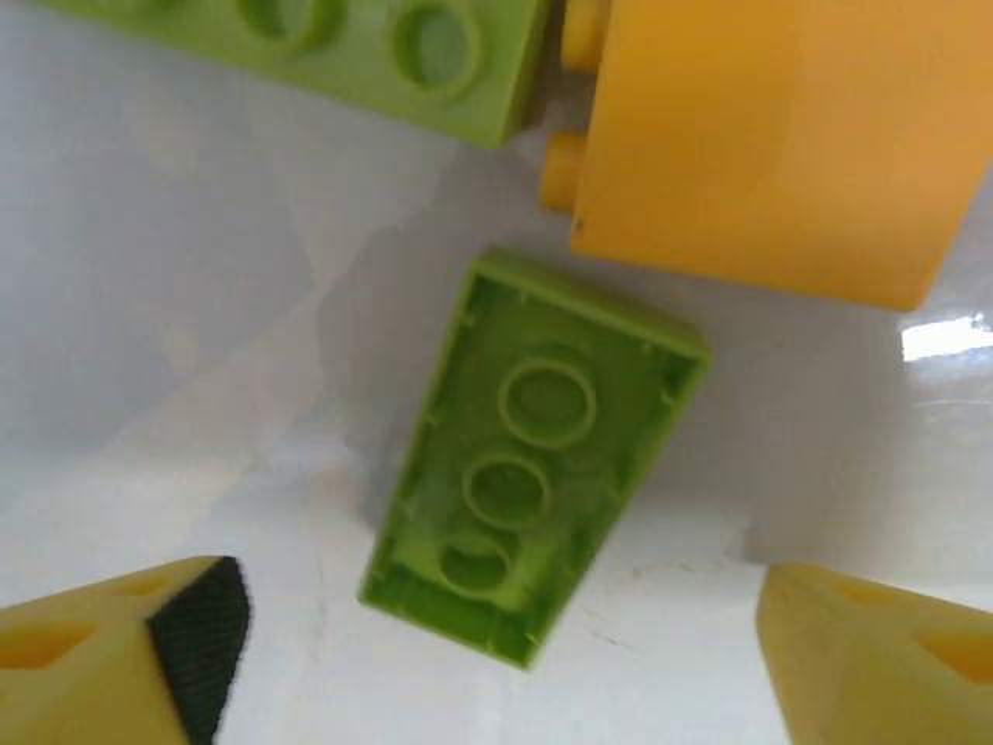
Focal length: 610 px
> If the image were flipped left-to-right, on which side of the lime-green brick at (563,384) would the orange lego at (798,146) be, right or left?
left
> If a flashlight at the orange lego at (798,146) were aimed straight at the lime-green brick at (563,384), which way across the photo would its beam point, left or right?
left
